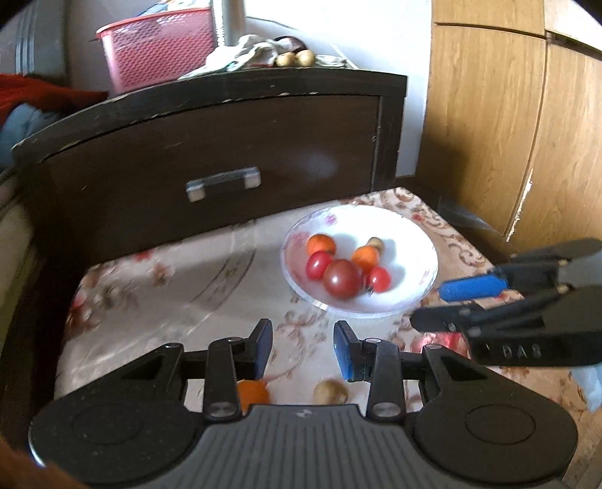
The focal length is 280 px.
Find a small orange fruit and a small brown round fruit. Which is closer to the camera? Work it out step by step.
Small orange fruit: at (318, 242), depth ≈ 32.7 cm
Small brown round fruit: at (331, 391), depth ≈ 21.2 cm
Compare the depths: 21.2 < 32.7
Answer: small brown round fruit
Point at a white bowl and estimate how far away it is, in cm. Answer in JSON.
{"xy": [410, 260], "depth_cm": 33.1}
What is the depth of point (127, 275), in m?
0.324
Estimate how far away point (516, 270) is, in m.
0.154
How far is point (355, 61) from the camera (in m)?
0.648
